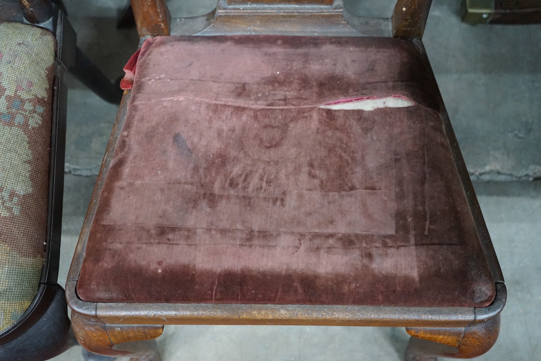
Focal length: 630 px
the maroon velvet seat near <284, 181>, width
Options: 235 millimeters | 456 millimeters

456 millimeters

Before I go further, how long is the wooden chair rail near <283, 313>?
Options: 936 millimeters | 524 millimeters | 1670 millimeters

524 millimeters

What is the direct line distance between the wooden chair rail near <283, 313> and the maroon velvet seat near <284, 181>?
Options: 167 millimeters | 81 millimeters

167 millimeters

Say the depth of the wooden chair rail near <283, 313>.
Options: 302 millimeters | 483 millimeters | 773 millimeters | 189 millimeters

773 millimeters

